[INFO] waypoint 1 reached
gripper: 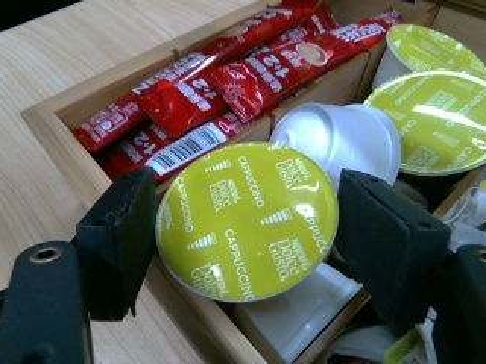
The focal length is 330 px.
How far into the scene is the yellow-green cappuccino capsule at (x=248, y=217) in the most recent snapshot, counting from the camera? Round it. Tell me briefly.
3 inches from the camera.
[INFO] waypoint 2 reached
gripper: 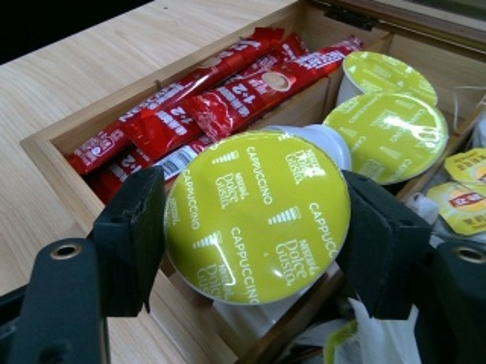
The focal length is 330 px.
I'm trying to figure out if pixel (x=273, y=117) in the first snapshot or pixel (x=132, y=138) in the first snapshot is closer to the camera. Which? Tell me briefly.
Pixel (x=273, y=117) in the first snapshot is closer.
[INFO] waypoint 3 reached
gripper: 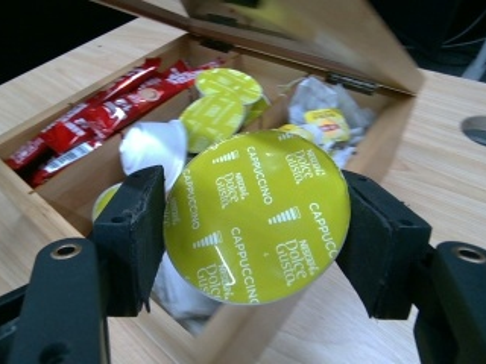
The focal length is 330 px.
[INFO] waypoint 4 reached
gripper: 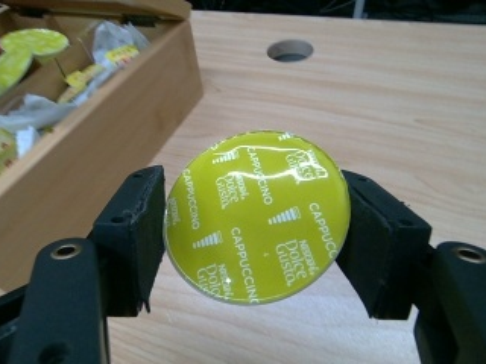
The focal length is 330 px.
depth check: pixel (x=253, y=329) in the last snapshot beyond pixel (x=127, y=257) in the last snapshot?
yep
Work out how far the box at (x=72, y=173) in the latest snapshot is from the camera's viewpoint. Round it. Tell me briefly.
I'd estimate 8 inches.
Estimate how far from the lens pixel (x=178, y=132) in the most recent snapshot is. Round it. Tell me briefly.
It's 11 inches away.
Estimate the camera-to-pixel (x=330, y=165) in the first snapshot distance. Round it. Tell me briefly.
Depth: 5 inches.
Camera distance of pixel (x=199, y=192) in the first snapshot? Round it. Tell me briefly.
The depth is 3 inches.
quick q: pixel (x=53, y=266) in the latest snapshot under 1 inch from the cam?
nope
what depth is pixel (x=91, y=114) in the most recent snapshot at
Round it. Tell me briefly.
Estimated at 8 inches.
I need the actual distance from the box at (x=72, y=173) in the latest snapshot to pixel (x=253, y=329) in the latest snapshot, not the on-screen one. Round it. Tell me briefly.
Estimated: 5 inches.
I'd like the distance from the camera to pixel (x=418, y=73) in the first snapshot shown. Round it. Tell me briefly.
Pixel (x=418, y=73) in the first snapshot shown sits about 6 inches away.
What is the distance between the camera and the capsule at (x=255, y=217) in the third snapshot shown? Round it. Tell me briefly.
I'd say 3 inches.
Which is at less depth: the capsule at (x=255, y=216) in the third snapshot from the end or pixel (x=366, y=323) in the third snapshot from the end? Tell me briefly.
The closer one is the capsule at (x=255, y=216) in the third snapshot from the end.
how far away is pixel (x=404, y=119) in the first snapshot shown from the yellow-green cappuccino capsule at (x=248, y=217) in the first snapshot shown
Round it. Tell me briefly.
I'd say 4 inches.
